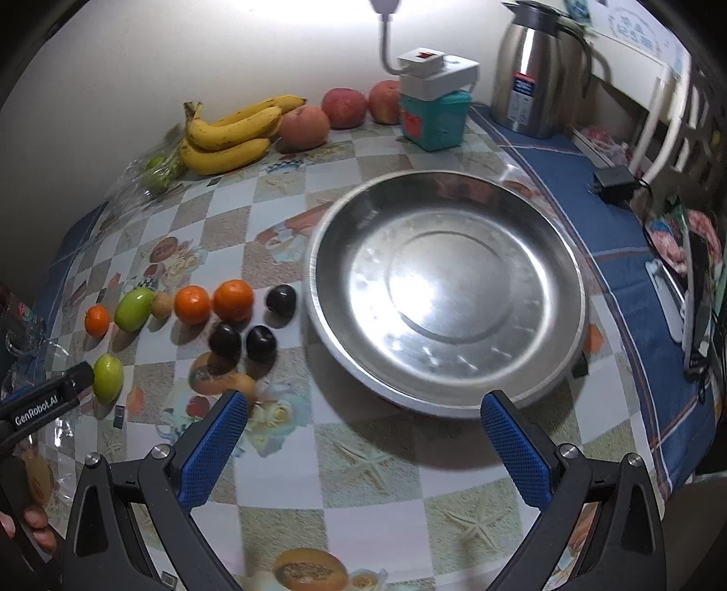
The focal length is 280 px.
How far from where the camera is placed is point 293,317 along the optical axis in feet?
0.736

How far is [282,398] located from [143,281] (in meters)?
0.247

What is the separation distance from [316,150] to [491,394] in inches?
14.90

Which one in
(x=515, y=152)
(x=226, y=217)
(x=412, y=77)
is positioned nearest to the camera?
(x=412, y=77)

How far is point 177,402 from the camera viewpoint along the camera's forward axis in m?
0.194

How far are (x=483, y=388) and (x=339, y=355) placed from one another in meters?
0.103

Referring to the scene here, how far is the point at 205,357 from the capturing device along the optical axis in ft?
0.701

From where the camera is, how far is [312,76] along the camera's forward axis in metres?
0.347

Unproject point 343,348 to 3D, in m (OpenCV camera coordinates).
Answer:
(-0.011, 0.023, 0.173)

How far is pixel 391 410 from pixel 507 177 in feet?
1.016

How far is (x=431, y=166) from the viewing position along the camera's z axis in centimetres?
30.5

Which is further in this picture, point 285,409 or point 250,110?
point 250,110

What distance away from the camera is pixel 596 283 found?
0.685 ft

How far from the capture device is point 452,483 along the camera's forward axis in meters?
0.153

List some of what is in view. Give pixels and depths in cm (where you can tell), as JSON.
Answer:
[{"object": "plums", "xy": [225, 340], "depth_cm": 19.8}, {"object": "steel flask", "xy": [541, 68]}, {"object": "large steel plate", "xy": [448, 291], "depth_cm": 22.1}]

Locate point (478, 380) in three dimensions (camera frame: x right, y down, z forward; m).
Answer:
(0.084, 0.049, 0.185)

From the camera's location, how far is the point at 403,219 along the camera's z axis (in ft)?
0.854

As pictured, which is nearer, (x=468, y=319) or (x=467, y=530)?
(x=467, y=530)
